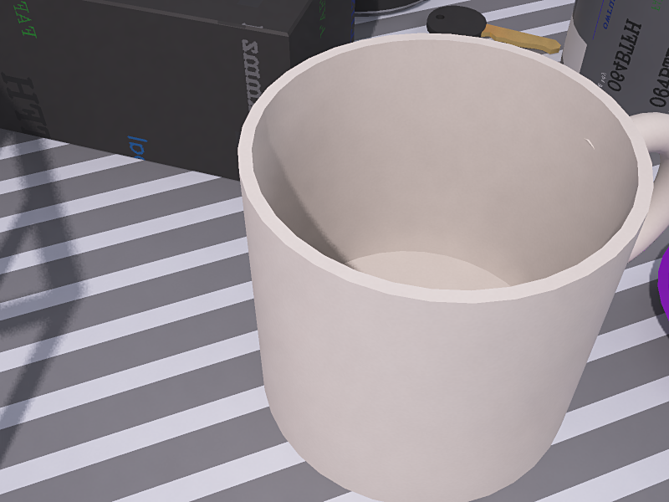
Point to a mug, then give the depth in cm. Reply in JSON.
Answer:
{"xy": [437, 212], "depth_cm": 24.4}

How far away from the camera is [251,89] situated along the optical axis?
25.4 centimetres

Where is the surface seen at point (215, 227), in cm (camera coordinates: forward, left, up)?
(27.1, 4.1, 0.8)

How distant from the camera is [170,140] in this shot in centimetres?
28.2

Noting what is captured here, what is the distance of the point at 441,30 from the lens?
1.148ft

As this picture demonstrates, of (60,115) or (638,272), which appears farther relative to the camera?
(60,115)

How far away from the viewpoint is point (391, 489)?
0.650 feet

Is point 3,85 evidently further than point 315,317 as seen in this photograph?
Yes

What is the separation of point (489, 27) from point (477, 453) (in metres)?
0.227

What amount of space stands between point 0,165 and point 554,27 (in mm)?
243

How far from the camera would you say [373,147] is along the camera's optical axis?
224mm

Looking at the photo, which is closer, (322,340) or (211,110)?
(322,340)

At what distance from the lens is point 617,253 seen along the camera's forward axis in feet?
0.493

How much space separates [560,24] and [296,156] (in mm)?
206

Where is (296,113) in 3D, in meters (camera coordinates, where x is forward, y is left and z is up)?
(0.197, 0.010, 0.034)

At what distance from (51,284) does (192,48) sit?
0.289 ft

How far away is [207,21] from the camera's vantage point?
24.0 cm

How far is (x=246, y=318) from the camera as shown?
245 millimetres
